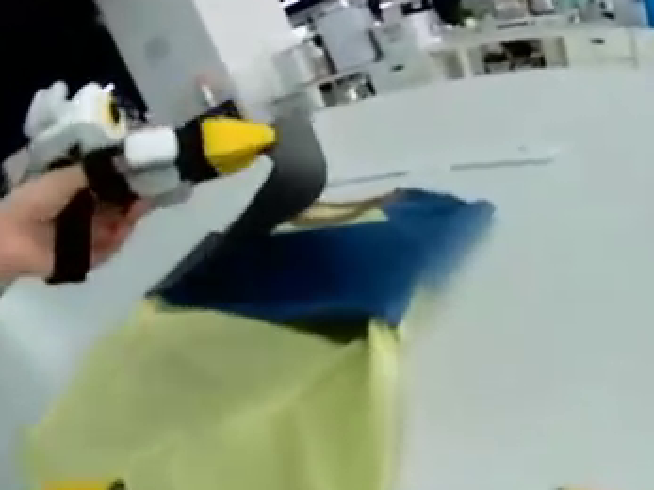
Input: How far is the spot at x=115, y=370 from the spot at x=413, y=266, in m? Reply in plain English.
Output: Straight-line distance, the spot at x=115, y=370 to the spot at x=413, y=266: 0.28 metres.
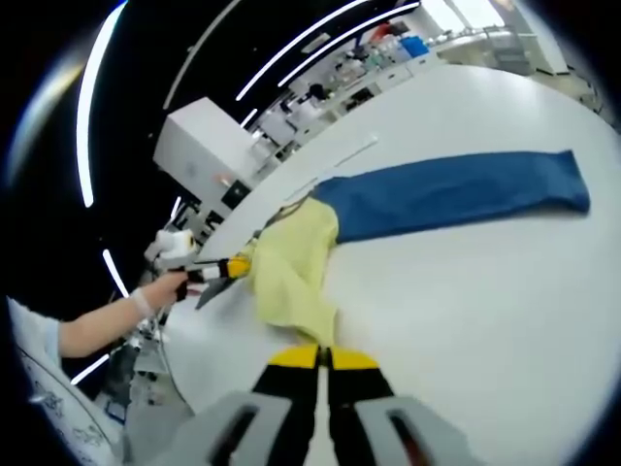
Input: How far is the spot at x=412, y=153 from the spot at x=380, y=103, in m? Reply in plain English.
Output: Straight-line distance, the spot at x=412, y=153 to the spot at x=380, y=103: 0.48 metres.
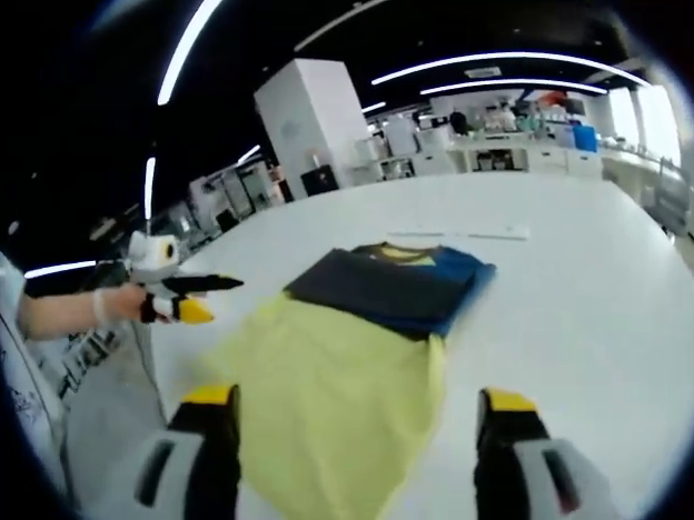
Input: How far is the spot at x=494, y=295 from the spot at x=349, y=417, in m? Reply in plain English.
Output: Straight-line distance, the spot at x=494, y=295 to the spot at x=349, y=417: 0.22 metres.
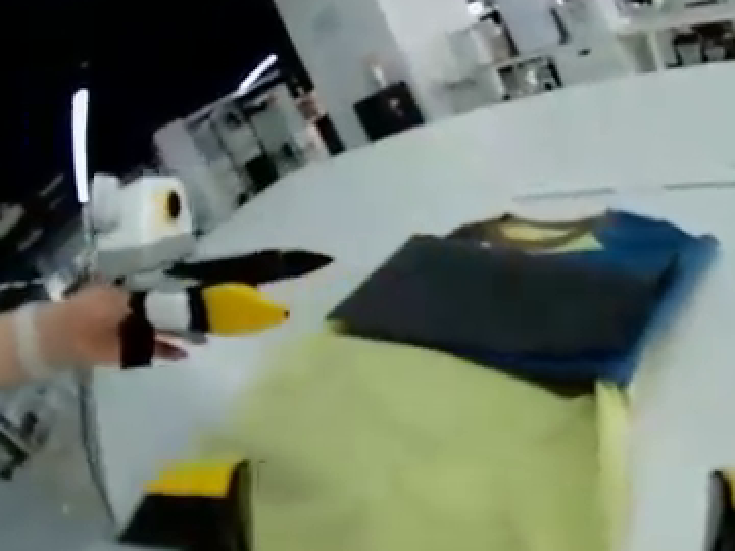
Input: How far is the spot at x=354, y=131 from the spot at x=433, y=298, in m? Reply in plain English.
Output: Straight-line distance, the spot at x=354, y=131 to the spot at x=433, y=298: 3.08 metres.
